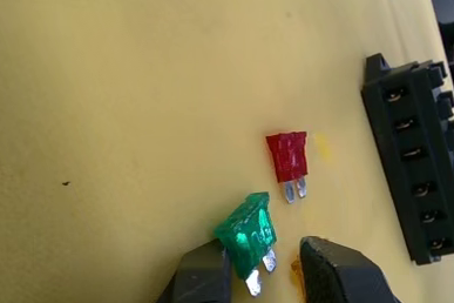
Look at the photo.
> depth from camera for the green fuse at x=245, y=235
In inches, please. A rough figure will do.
4
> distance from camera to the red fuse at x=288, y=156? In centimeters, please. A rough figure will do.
13
